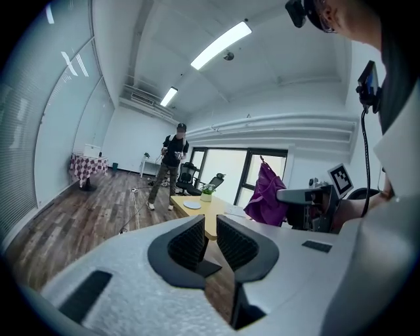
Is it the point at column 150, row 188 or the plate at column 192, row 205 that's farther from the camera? The point at column 150, row 188 lies farther out.
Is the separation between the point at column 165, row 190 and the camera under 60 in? Nope
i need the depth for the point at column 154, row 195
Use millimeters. Depth: 1841 mm.
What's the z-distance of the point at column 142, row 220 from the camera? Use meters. Its depth is about 1.319 m.
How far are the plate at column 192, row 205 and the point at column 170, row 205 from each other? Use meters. They're about 1.539 m apart.
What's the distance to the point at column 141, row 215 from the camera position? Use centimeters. About 143.7 cm.
